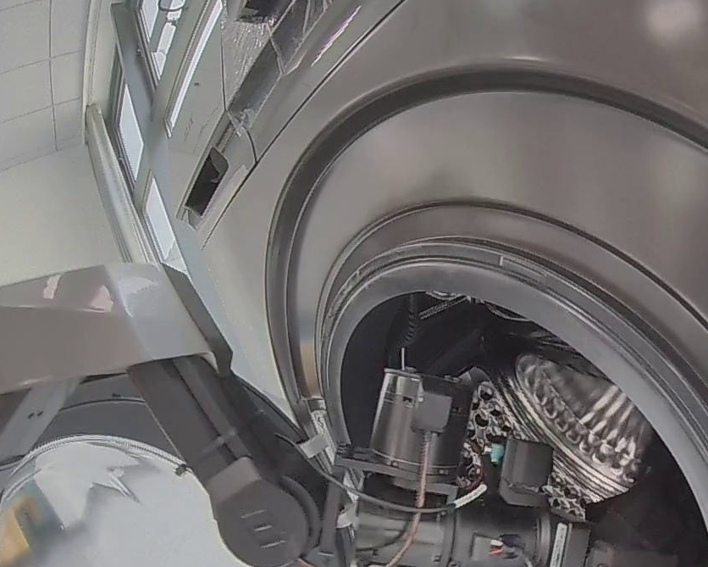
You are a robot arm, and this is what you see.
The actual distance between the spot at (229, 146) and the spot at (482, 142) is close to 21 cm.
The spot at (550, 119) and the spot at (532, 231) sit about 4 cm from each other.
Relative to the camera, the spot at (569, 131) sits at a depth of 13 cm.
